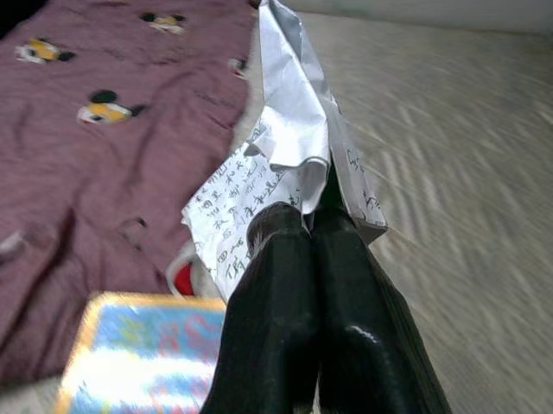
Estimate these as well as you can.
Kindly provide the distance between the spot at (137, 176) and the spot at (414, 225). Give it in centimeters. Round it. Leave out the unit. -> 46
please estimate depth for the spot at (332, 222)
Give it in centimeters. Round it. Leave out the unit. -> 8
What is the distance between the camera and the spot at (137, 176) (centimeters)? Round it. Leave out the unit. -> 57
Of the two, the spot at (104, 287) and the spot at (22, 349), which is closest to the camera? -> spot at (22, 349)
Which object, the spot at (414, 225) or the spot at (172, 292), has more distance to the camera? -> spot at (414, 225)
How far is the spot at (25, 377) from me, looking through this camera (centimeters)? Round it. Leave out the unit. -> 36
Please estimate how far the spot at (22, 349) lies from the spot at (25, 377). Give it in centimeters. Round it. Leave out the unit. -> 3
